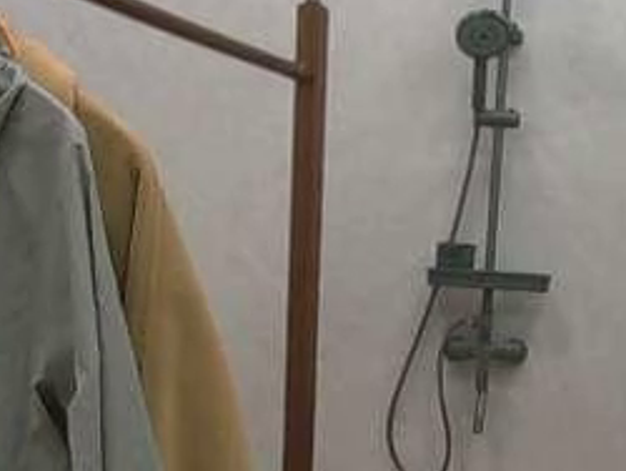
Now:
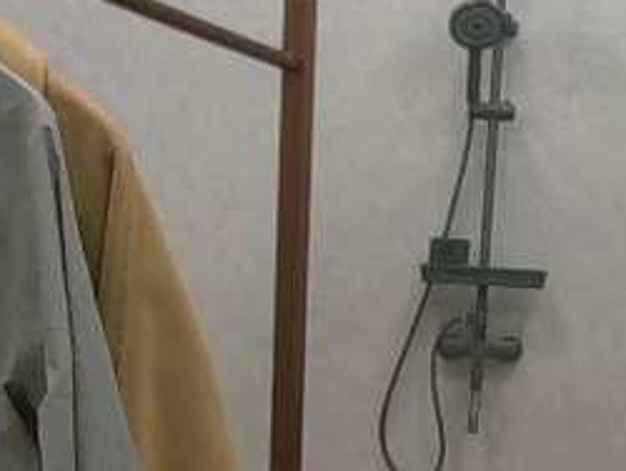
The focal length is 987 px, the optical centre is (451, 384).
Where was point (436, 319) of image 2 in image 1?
[443, 321]
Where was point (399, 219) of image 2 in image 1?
[406, 224]
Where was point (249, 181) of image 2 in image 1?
[259, 187]
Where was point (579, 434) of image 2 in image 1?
[583, 435]
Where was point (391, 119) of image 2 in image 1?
[399, 126]
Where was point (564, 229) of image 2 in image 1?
[568, 234]
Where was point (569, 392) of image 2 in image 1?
[573, 393]
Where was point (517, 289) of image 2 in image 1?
[521, 292]
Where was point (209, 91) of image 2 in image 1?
[220, 99]
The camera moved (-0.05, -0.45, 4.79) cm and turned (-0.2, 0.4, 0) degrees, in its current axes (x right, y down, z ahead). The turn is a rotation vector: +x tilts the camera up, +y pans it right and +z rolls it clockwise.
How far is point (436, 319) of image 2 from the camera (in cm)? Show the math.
In image 1: (443, 321)
Lens distortion: small
Corrected for the turn = (443, 321) rotated by (0.2, -0.4, 0) degrees = (436, 318)
Disparity in y = 318 - 319 = -1 px, too small to triangulate
Estimated depth ~ 225.1 cm
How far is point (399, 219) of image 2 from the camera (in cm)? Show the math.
In image 1: (406, 224)
Lens distortion: small
Corrected for the turn = (406, 224) rotated by (0.2, -0.4, 0) degrees = (399, 220)
Disparity in y = 220 - 219 = 1 px, too small to triangulate
Estimated depth ~ 223.7 cm
